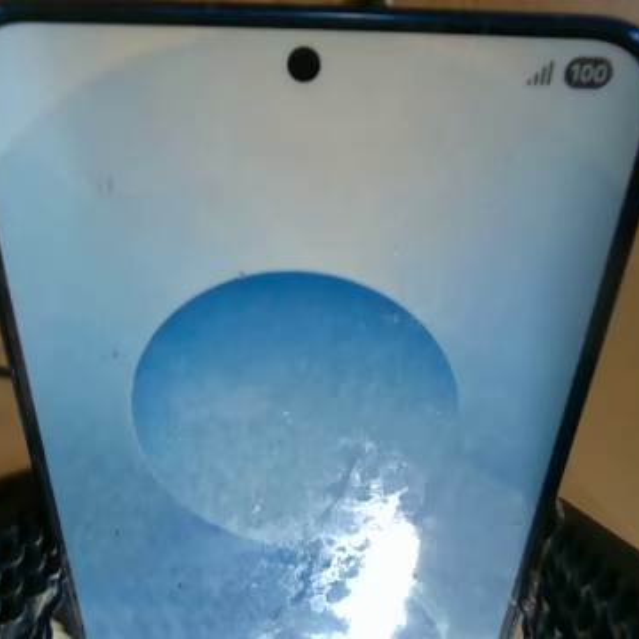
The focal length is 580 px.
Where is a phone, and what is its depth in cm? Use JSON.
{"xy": [307, 197], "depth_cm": 6.6}
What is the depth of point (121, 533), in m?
0.088
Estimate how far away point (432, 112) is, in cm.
6.1
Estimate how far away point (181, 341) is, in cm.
7.4
